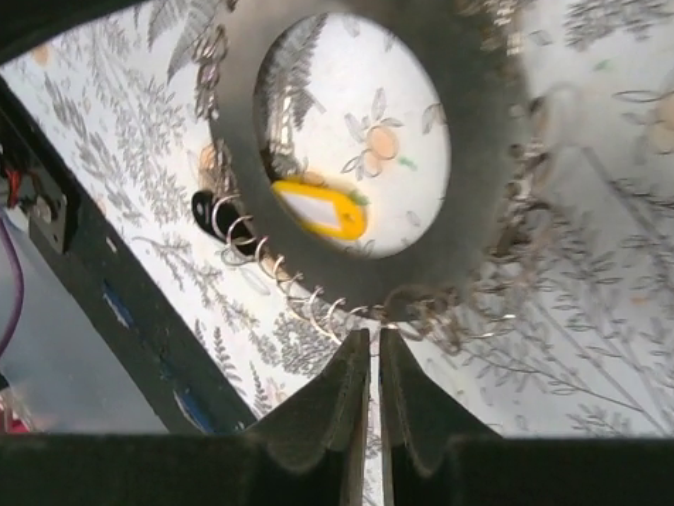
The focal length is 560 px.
Depth to point (528, 370), please. Measure in mm. Answer in JSON.
Answer:
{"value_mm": 186}
Depth to point (306, 306), please. Measure in mm. Answer in JSON.
Answer:
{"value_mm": 257}
Depth to point (128, 16), please. Measure in mm. Answer in JSON.
Answer:
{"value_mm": 272}
Depth to point (208, 223), please. Measure in mm. Answer in JSON.
Answer:
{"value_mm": 275}
Depth to point (139, 40), please. Measure in mm. Answer in JSON.
Answer:
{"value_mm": 272}
